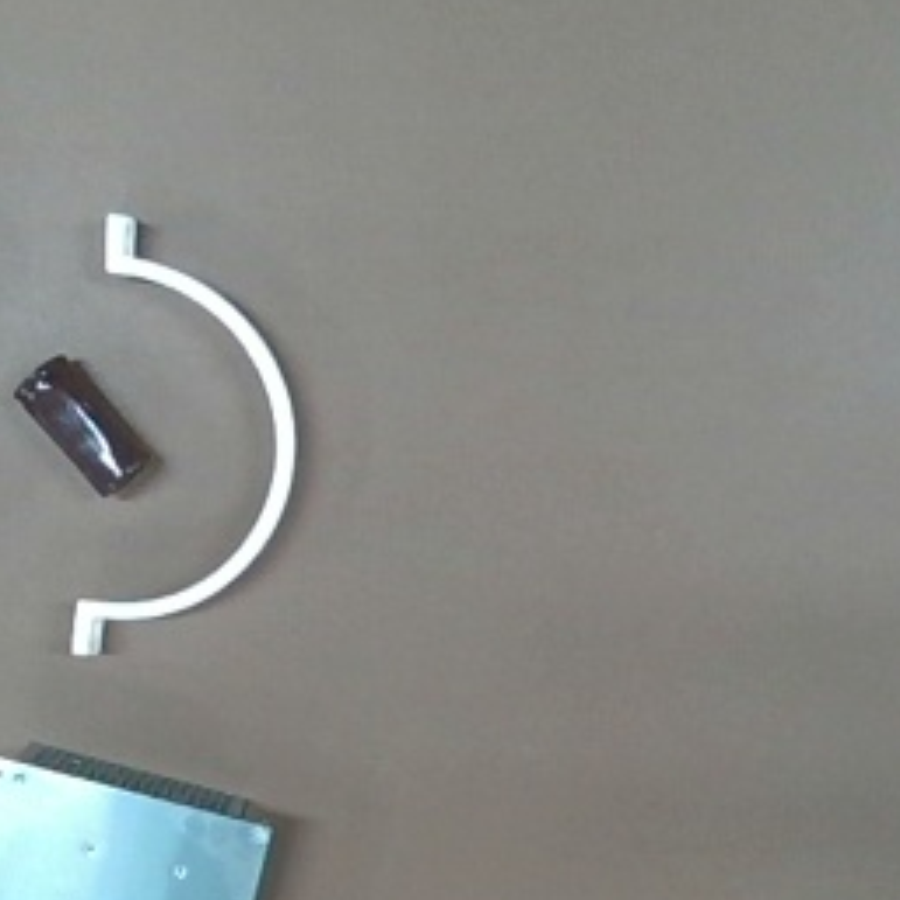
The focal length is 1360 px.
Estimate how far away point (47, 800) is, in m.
0.62
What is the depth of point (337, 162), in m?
0.61
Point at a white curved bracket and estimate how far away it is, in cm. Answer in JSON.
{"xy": [120, 236], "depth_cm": 59.3}
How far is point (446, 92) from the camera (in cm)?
60.5
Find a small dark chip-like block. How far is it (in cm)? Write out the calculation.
Pixel: (57, 393)
Edges: (39, 371), (131, 478)
Size in the image = √((131 − 39)² + (478 − 371)²) = 141 px
True size ≈ 6.1 cm
Depth = focal length × true size / size in the image = 1360 × 6.1 / 141 = 58.8 cm
